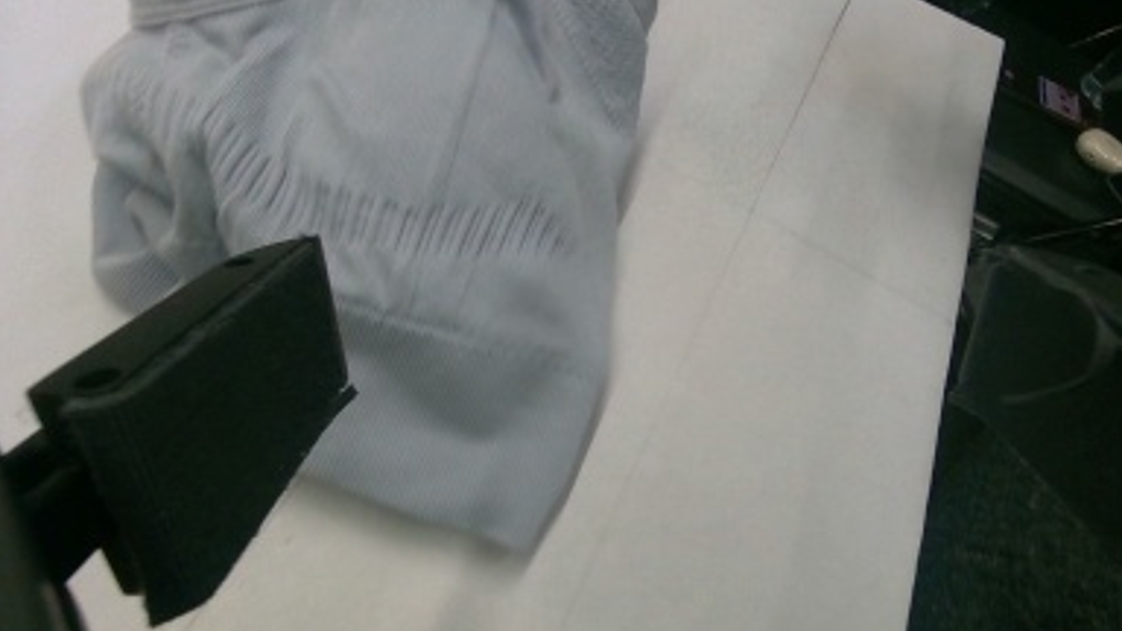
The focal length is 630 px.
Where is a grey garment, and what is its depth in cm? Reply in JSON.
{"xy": [384, 109], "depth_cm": 18.1}
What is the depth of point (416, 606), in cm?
18.2
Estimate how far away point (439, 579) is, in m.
0.187
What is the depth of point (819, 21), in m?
0.384
